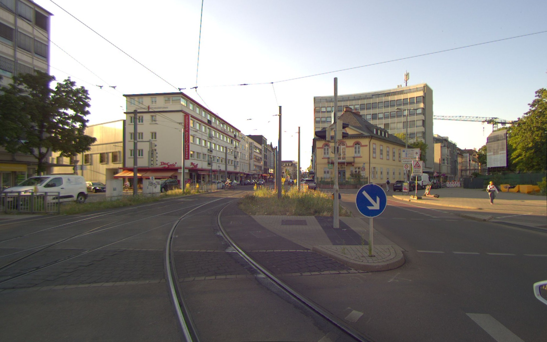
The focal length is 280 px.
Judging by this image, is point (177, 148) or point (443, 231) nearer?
point (443, 231)

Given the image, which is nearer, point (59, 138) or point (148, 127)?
point (59, 138)

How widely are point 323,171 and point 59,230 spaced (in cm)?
4697

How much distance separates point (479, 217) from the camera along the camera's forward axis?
11250 mm

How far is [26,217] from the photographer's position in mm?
11057

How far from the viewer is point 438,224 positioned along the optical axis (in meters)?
9.64

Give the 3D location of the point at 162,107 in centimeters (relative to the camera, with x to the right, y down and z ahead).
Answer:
(-1948, -1079, 4838)

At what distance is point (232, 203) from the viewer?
671 inches

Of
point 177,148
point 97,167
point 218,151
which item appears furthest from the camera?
point 218,151

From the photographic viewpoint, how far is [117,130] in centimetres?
4990

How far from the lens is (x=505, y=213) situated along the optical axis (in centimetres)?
1366

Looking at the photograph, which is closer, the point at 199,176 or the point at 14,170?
the point at 14,170

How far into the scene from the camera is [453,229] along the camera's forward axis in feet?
27.6

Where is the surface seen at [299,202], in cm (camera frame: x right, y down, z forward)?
(117, 138, 1374)

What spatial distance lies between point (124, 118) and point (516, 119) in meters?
71.5

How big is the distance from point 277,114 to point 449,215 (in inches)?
472

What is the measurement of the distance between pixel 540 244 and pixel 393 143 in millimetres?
56714

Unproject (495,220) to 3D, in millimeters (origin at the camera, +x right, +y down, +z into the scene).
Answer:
(8521, 1760, 10891)

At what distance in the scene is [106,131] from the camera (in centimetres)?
5635

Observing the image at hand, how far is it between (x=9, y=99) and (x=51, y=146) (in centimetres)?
959

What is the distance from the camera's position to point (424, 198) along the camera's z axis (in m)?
23.1

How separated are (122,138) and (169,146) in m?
8.89

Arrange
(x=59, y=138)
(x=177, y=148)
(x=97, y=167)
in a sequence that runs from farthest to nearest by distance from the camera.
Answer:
(x=97, y=167) → (x=177, y=148) → (x=59, y=138)
